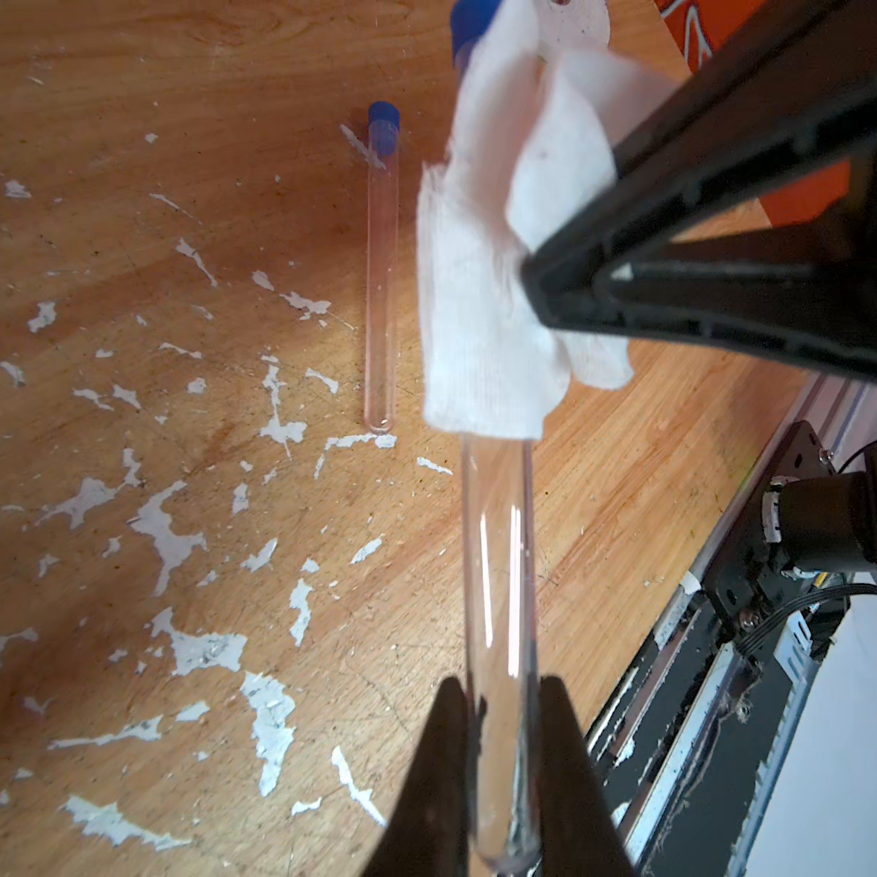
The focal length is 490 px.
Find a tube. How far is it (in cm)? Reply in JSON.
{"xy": [387, 166], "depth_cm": 26.0}
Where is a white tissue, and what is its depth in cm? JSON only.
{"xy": [528, 166], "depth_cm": 7.8}
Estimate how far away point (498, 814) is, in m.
0.080
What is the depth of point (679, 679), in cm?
29.5
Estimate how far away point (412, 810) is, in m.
0.065
